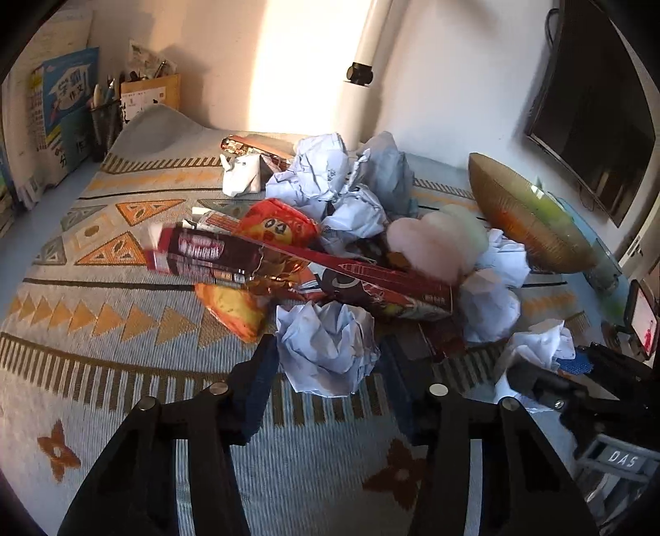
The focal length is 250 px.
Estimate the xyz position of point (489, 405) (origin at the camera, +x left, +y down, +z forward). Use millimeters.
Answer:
(-53, 43, 63)

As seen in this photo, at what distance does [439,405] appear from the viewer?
6.5 centimetres

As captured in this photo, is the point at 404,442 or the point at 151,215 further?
the point at 151,215

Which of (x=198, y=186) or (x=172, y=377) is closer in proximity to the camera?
(x=172, y=377)

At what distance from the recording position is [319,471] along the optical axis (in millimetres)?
94

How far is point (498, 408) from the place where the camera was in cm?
6.0

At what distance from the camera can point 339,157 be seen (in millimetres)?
156

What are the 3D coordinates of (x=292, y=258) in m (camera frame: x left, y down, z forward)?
(0.017, -0.009, 0.122)

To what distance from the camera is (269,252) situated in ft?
0.394

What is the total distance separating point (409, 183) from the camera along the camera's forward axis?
21.2 centimetres

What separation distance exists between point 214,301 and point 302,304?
49mm

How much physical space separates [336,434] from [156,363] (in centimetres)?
10.2

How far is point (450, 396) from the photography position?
6.7 cm

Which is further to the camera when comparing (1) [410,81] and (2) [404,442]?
(1) [410,81]

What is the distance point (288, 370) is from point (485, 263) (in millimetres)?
198

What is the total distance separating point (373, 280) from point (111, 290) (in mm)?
171

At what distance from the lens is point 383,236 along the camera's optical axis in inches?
6.30

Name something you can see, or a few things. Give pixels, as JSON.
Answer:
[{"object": "patterned cloth", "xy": [103, 297]}, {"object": "dark monitor", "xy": [594, 107]}, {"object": "pen holder", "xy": [105, 123]}]
